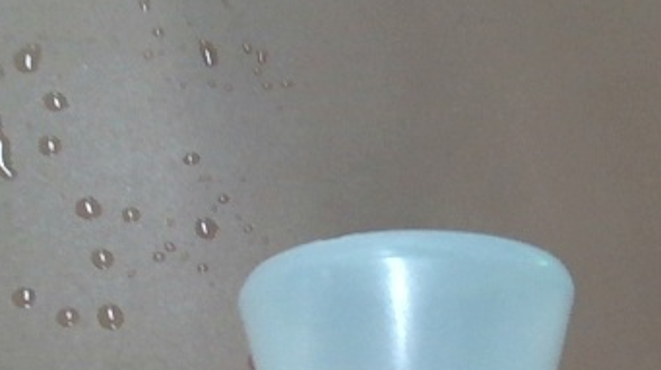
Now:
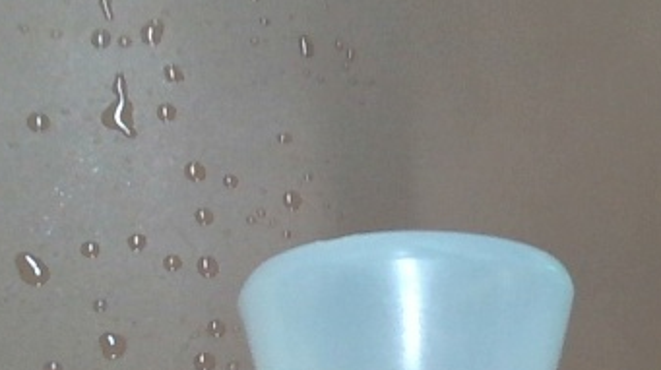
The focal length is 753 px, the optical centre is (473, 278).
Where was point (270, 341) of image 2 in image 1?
moved
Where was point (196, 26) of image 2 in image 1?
[79, 46]
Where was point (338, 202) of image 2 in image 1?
[261, 225]
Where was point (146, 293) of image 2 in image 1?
[38, 356]
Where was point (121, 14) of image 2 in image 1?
out of view
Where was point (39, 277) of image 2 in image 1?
out of view
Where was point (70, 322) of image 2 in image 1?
out of view
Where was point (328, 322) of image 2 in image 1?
moved
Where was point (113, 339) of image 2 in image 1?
out of view
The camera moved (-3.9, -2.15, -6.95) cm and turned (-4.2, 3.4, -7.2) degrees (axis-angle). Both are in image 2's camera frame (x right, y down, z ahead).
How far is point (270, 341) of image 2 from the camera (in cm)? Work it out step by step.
In image 1: it moved, so can't triangulate
Depth ~ 14.0 cm
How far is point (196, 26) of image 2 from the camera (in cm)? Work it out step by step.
In image 1: (79, 46)
Lens distortion: small
With the camera's turn undone = (79, 46) rotated by (4.2, -3.4, 7.2) degrees = (46, -79)
Parallax in x = 46 - 196 = -150 px
Pixels from centre = 46 - 473 = -427 px
Depth = (focal length * move right - pixels from centre * move ahead) / parallax = (753 * (-3.9) - (-427) * (-6.95)) / (-150) = (-2936.7 - 2967.65) / (-150) = -5904.35 / (-150) = 39.4 cm
